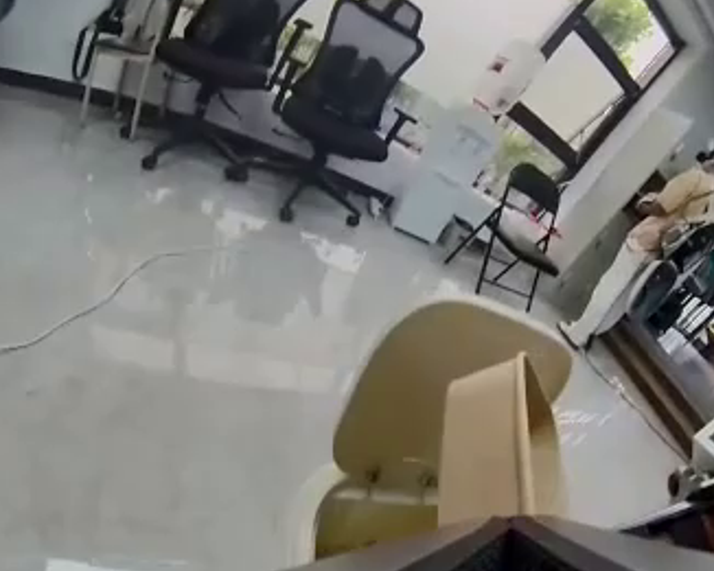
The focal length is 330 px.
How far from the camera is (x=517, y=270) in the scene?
7.289 feet

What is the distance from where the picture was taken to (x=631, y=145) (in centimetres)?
178.0

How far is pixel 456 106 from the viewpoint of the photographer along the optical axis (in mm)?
1663

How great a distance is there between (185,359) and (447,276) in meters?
1.313

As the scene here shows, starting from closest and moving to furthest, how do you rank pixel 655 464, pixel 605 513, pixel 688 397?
pixel 605 513 < pixel 655 464 < pixel 688 397

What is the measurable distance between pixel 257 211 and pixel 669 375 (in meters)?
2.813

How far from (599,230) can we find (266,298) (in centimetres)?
207.0

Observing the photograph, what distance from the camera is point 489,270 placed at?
2.047 m

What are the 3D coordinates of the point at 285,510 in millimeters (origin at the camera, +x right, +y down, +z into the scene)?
(-169, 423, 584)

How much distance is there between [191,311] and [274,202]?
83.1 cm

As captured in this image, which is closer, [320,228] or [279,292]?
[279,292]

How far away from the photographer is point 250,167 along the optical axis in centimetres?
169.2

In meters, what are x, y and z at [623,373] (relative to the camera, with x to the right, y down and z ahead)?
(1.832, 0.569, 1.748)

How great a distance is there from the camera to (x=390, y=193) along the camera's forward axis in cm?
213.2

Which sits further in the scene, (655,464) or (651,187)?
(651,187)

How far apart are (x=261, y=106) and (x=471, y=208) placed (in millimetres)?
1403

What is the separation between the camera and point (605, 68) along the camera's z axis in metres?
1.838

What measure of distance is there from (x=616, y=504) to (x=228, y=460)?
1.305 metres

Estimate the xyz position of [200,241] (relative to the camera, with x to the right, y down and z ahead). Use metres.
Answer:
(-0.540, -0.158, 1.204)

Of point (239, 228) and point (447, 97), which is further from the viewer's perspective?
point (447, 97)

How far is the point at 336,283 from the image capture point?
51.52 inches

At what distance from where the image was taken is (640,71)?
1.759m

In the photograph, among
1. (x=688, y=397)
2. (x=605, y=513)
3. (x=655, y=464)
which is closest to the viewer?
(x=605, y=513)
